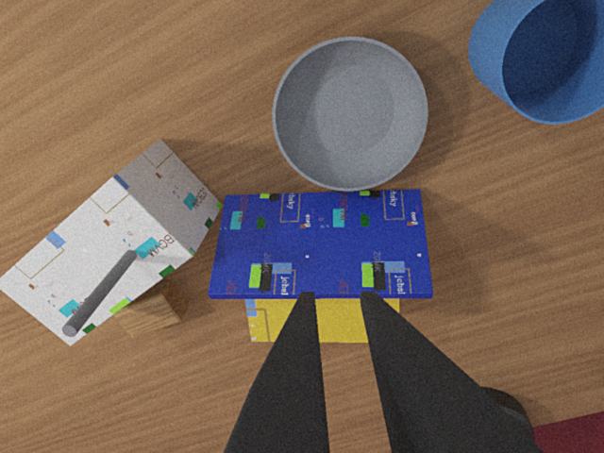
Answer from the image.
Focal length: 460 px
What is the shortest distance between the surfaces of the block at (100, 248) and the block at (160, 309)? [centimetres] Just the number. 1
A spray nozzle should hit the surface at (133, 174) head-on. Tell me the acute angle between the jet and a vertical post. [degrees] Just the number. 90
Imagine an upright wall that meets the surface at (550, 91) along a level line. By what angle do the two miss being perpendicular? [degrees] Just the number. 89
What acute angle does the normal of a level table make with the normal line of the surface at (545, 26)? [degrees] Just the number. 0
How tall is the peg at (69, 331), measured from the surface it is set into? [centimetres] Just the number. 7
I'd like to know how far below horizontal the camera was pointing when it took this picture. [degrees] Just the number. 62
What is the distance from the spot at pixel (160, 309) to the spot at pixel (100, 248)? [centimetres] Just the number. 9
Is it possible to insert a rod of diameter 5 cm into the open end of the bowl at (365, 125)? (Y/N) Y.
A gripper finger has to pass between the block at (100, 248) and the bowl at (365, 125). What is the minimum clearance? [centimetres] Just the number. 6
